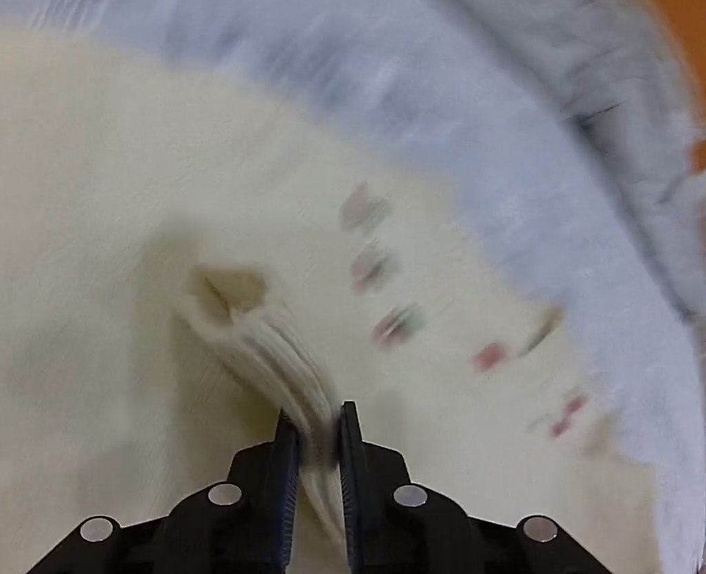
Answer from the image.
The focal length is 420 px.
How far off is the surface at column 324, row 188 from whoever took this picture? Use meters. 0.233 m.
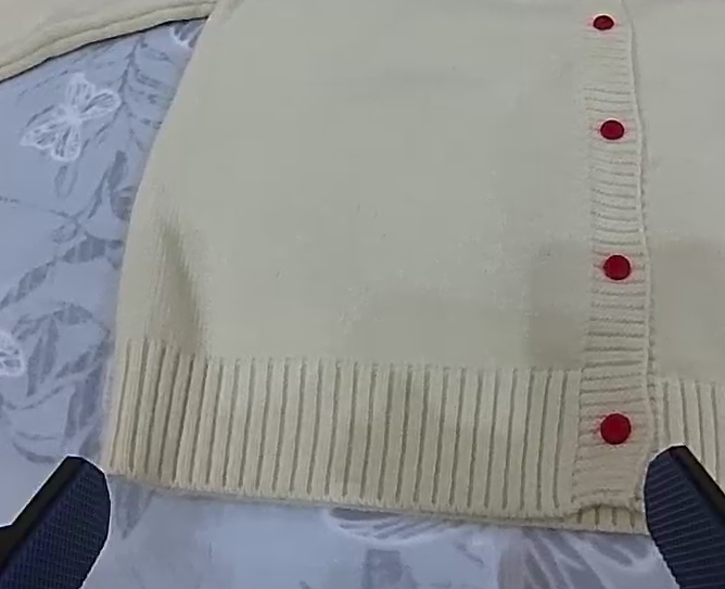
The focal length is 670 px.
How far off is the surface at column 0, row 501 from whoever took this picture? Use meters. 0.283 m.
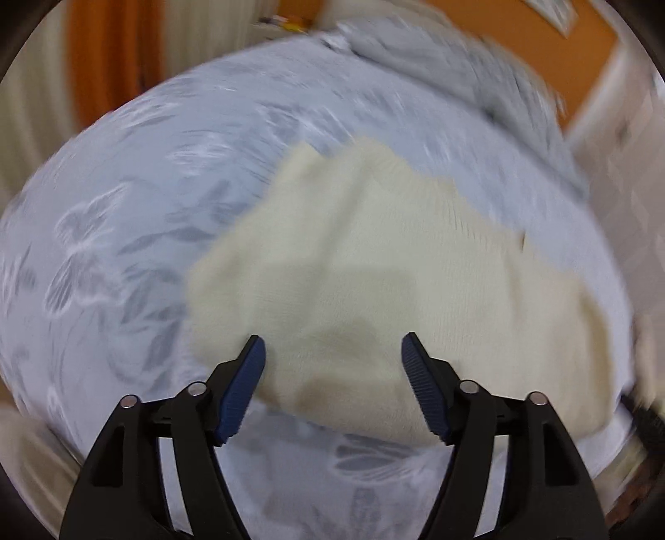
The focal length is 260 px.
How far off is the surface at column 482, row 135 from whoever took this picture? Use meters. 0.559 m.
